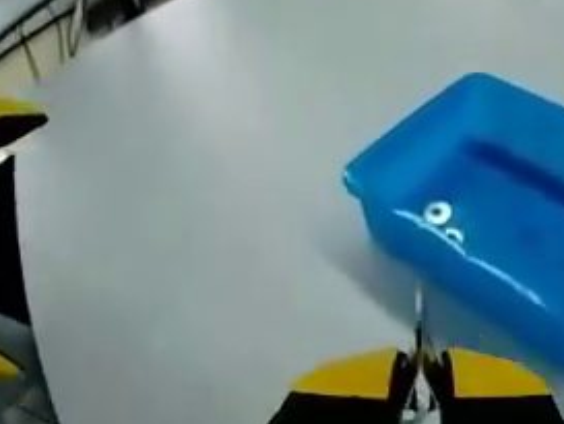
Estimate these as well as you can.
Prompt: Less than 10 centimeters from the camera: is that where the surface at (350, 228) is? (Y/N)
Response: N

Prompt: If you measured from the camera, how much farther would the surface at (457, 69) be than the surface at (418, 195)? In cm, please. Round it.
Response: 8

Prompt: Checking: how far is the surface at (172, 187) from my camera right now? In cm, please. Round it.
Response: 34

